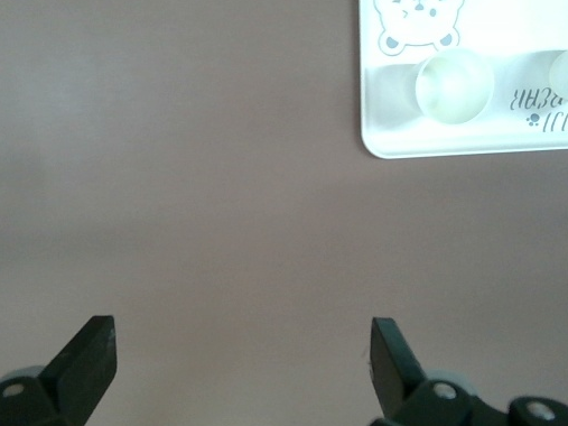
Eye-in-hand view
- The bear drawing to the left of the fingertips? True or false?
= false
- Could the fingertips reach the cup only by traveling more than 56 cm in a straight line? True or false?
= false
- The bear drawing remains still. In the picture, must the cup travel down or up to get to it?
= up
